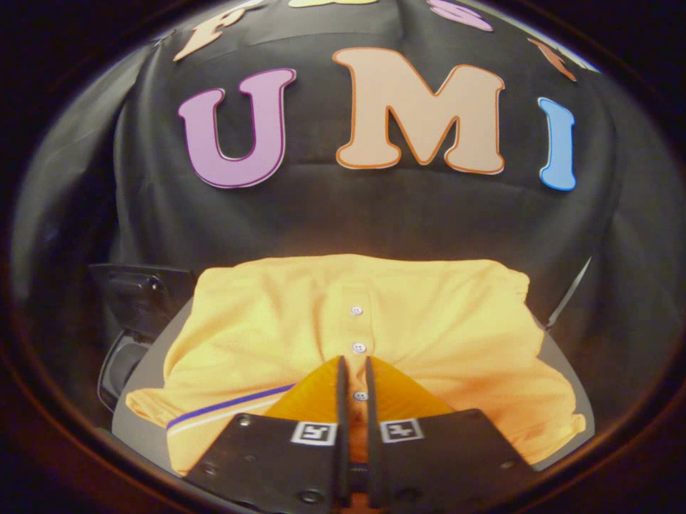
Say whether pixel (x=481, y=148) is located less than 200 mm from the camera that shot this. nope
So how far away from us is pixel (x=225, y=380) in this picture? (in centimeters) 11.0 cm
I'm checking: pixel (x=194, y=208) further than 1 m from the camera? nope
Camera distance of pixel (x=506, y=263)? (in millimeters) 484 mm
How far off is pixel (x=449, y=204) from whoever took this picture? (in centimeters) 42.3 cm
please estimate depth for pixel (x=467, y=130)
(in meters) 0.322 m
